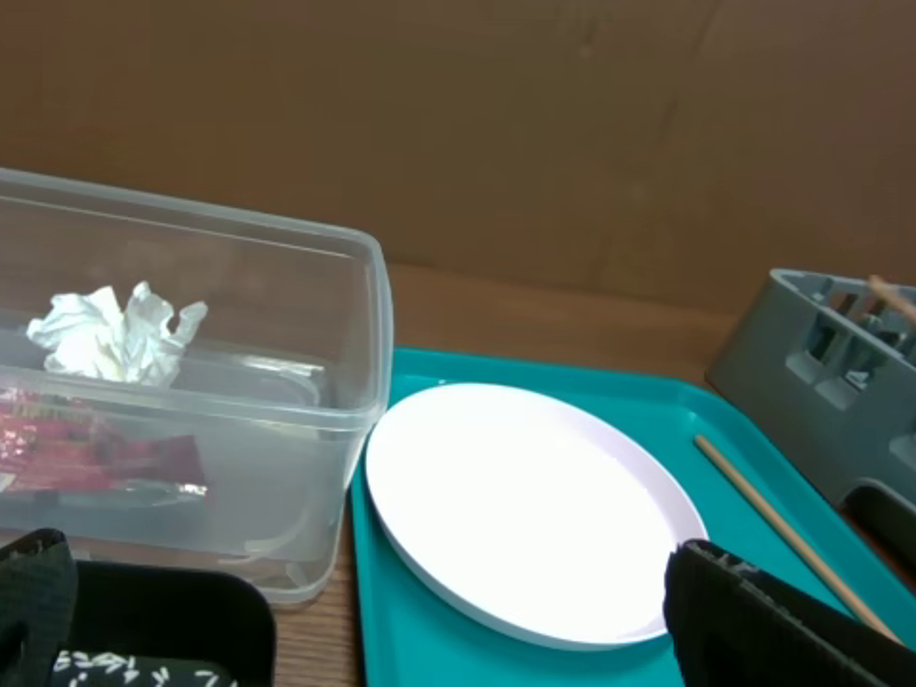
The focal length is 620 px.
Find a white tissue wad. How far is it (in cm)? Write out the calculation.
Location: (111, 344)
Endpoints: (32, 321), (191, 339)
Size in the image = sqrt((191 - 32)**2 + (339 - 321)**2) = 160 px
Physical size ~ 9.2 cm
Depth = focal length * physical size / size in the image = 620 * 9.2 / 160 = 35.6 cm
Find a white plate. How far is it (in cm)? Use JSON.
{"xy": [539, 518], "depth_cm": 33.9}
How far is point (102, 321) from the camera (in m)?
0.33
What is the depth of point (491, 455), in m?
0.37
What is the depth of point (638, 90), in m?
0.55
